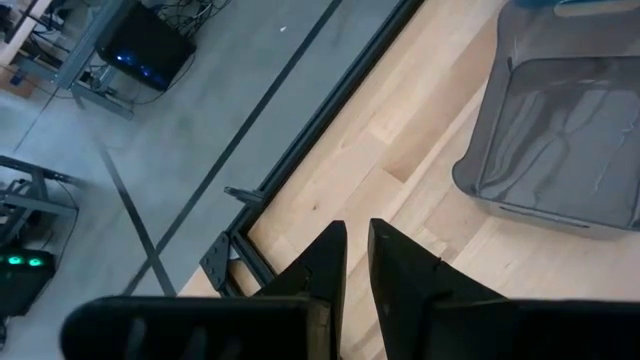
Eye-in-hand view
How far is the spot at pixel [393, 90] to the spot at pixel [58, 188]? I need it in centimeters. ~383.7cm.
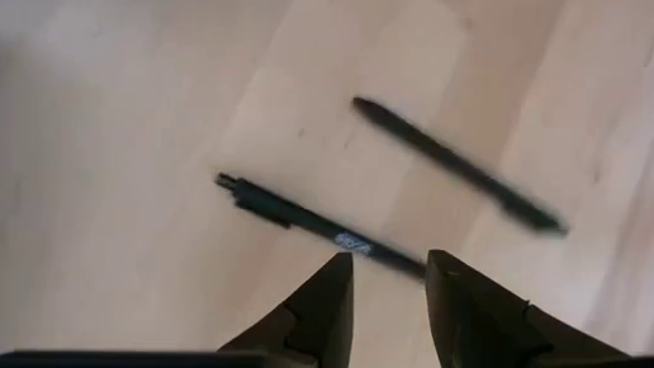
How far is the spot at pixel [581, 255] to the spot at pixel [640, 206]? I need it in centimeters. ~5.5cm.
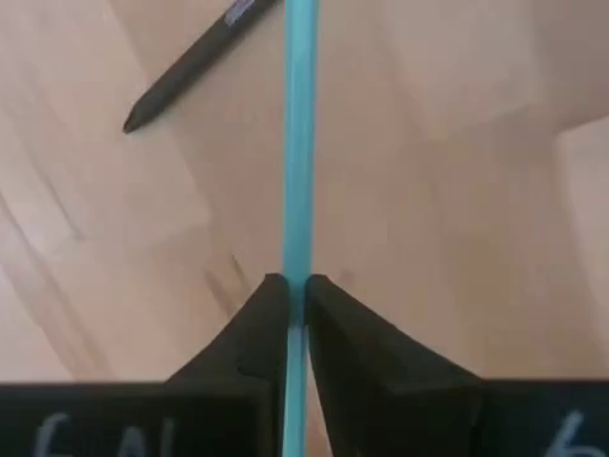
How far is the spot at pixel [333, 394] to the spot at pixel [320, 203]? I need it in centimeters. ~10.6cm.
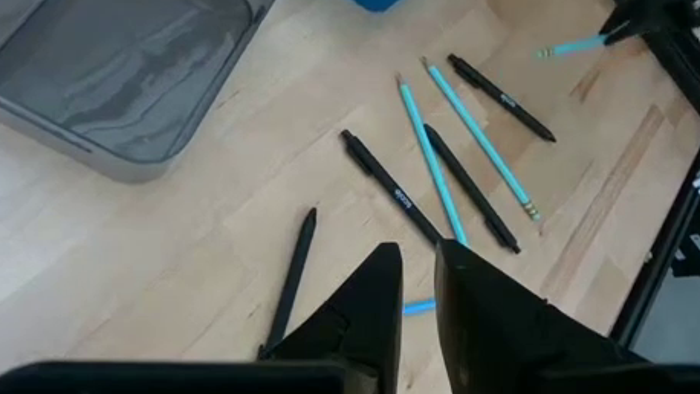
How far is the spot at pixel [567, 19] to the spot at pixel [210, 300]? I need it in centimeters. ~50.6cm.
